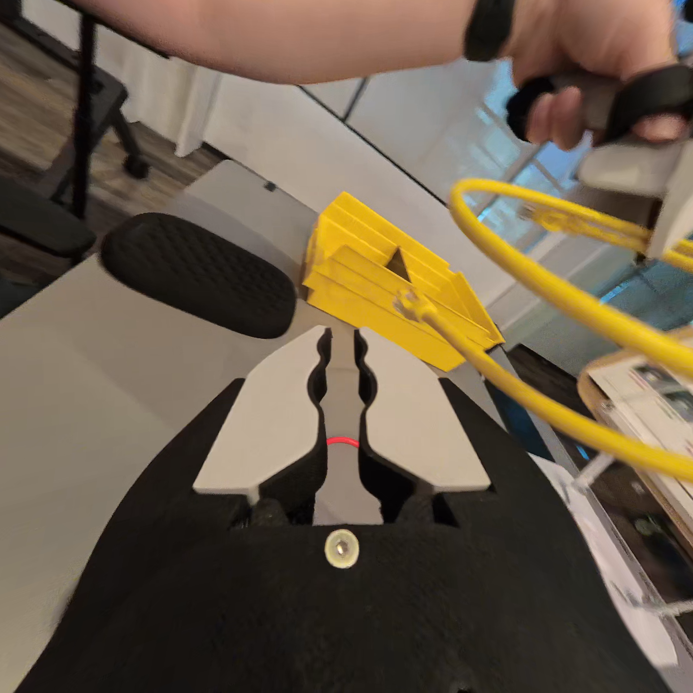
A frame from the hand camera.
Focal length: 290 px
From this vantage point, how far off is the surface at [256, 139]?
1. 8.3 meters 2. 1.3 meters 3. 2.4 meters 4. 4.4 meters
3

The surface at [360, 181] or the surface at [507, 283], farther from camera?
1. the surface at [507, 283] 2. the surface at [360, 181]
1

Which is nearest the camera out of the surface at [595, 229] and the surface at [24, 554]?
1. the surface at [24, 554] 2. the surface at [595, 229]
1

